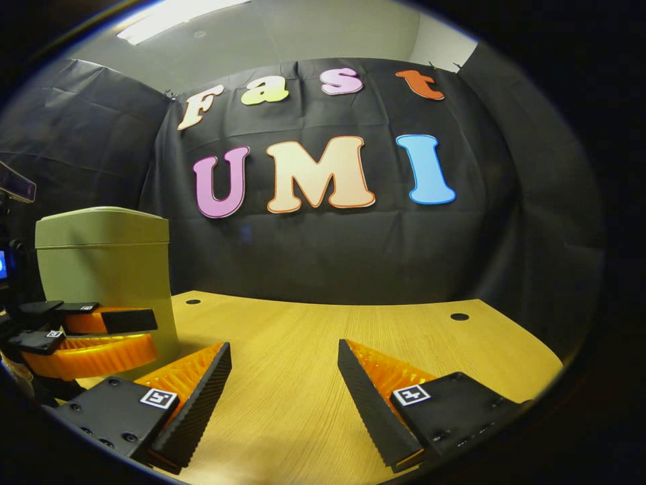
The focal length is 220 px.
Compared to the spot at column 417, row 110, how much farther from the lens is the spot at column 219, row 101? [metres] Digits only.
0.166
